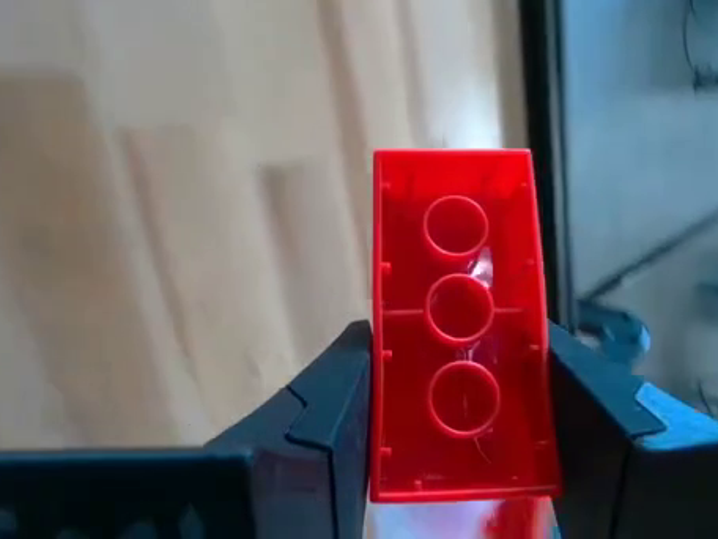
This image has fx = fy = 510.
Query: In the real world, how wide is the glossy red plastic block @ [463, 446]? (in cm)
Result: 3.1 centimeters
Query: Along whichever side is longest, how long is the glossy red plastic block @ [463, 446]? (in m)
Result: 0.063 meters
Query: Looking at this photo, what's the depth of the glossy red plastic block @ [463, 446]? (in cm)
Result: 8.8 centimeters
